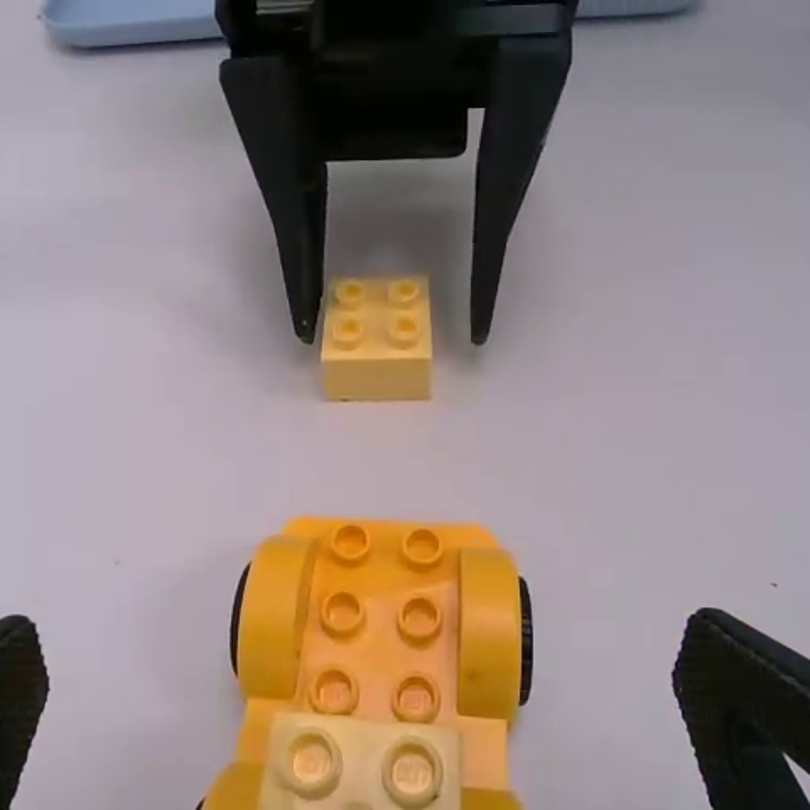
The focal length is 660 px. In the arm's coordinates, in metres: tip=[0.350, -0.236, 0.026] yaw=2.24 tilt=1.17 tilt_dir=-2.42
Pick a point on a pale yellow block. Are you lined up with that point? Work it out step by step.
Pale yellow block: at (361, 768)
Going straight down, the gripper lands at: (379, 702)
Gap right in the picture ≈ -0.003 m
Gap up in the picture ≈ -0.010 m
Picture right, in the arm's axes = (cos(yaw), sin(yaw)) = (cos(2.24), sin(2.24)) = (-0.620, 0.784)
Picture up, in the arm's axes = (-sin(yaw), cos(yaw)) = (-0.784, -0.620)
Move = gap right × picture right + gap up × picture up = -0.003 × (-0.620, 0.784) + (-0.010) × (-0.784, -0.620) = (0.010, 0.004) m
Target = tip + move = (0.350, -0.236) + (0.010, 0.004) = (0.360, -0.232) m
Distance to move = √(0.010² + 0.004²) = 0.011 m
Lined up (within 0.02 m)? 0.011 < 0.02, so yes
